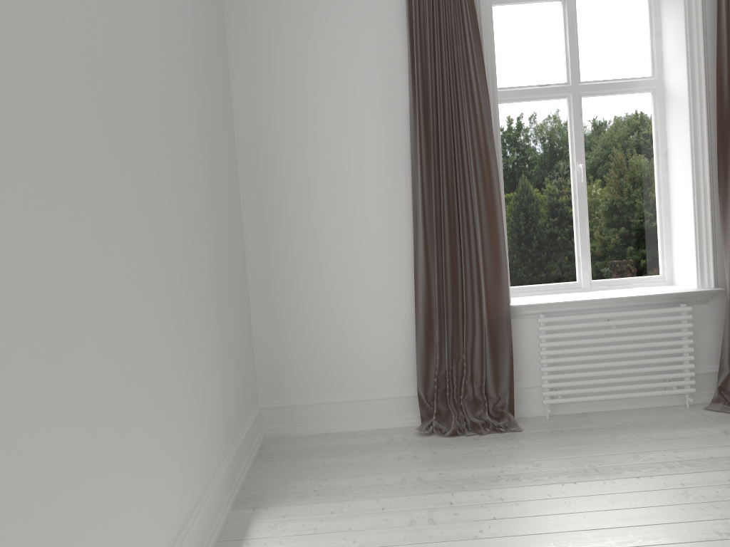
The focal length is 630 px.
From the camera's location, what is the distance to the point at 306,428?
12.2 feet

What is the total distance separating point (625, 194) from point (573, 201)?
34cm

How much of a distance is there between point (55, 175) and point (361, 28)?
2595 mm

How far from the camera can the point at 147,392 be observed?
6.17 ft

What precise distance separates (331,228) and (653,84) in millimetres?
2234

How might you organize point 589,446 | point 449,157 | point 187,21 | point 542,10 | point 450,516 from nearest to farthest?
point 450,516
point 187,21
point 589,446
point 449,157
point 542,10

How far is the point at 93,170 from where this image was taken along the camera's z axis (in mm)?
1617

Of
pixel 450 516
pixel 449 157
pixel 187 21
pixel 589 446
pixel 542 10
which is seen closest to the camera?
pixel 450 516

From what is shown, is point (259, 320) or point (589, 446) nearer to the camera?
point (589, 446)

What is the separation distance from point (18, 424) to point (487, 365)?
9.13ft

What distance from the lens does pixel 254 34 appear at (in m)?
3.61

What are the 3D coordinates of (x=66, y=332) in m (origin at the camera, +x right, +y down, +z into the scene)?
(-0.66, 0.13, 1.40)

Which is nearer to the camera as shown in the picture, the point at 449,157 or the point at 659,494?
the point at 659,494

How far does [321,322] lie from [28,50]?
254 centimetres

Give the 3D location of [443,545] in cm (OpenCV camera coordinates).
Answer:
(29, 99, 229)

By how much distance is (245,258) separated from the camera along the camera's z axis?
12.1 feet

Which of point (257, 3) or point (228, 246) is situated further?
point (257, 3)

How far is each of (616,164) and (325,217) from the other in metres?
1.90

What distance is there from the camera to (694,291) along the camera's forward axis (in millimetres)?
3639

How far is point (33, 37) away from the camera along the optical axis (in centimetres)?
135

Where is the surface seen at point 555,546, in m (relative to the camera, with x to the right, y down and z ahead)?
(0.67, 0.96, 2.22)

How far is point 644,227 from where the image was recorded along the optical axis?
13.3 ft

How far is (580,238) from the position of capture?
158 inches
